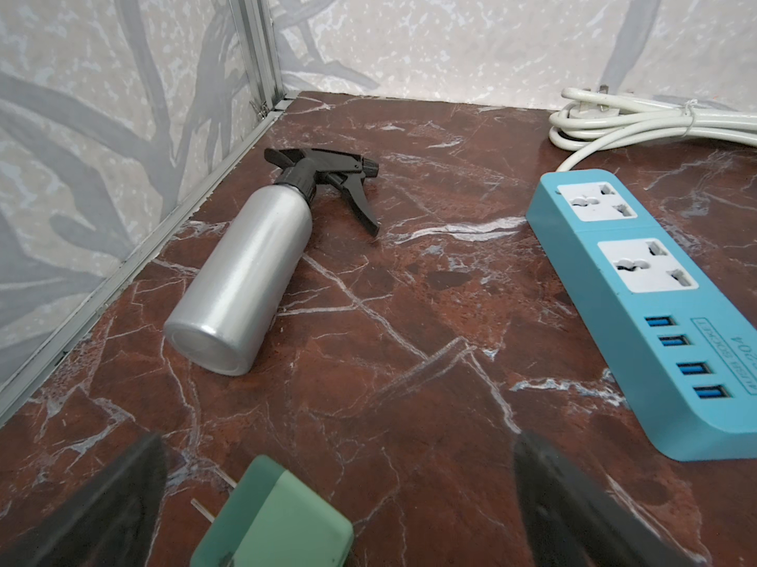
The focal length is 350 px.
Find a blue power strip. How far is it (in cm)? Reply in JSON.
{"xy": [719, 400], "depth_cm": 14.0}
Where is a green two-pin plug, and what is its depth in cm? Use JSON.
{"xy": [277, 526], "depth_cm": 13.1}
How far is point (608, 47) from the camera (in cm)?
34.3
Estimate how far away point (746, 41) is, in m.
0.310
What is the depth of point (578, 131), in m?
0.309
